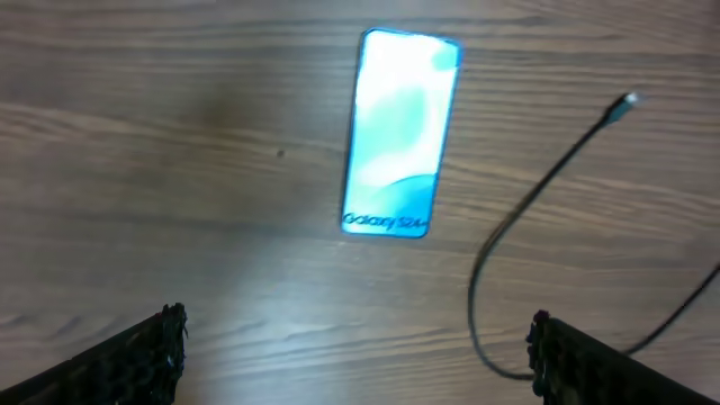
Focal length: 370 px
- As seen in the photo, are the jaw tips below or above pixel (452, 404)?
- The jaw tips appear above pixel (452, 404) in the photo.
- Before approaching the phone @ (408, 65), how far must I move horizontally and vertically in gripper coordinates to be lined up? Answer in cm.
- Go 3.5 centimetres to the right and 4.5 centimetres up.
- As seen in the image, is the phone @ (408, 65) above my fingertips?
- Yes.
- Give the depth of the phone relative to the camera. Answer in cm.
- Close to 26.7 centimetres.
